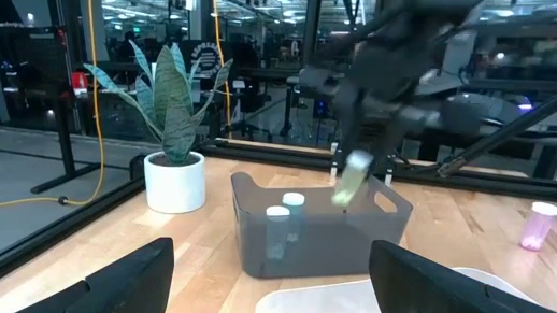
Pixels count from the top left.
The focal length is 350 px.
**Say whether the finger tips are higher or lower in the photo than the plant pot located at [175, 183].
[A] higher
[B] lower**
[B] lower

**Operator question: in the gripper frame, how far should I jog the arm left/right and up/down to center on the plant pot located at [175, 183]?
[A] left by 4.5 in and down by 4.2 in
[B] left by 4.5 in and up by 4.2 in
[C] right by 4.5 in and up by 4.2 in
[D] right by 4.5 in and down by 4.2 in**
[A] left by 4.5 in and down by 4.2 in

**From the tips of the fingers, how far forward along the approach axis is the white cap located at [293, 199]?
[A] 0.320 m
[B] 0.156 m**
[A] 0.320 m

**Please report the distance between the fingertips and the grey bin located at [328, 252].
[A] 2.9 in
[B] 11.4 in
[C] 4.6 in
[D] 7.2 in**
[B] 11.4 in

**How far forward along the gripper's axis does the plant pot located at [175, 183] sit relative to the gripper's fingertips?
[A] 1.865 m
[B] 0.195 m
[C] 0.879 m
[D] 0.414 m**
[D] 0.414 m

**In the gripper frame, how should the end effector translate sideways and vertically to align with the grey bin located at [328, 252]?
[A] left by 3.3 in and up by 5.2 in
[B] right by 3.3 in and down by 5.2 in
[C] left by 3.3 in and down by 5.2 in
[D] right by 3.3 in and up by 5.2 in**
[B] right by 3.3 in and down by 5.2 in

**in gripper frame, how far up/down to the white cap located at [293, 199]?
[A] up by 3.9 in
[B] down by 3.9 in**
[B] down by 3.9 in

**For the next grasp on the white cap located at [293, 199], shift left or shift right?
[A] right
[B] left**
[A] right

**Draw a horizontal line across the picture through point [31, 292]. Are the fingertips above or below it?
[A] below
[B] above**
[B] above

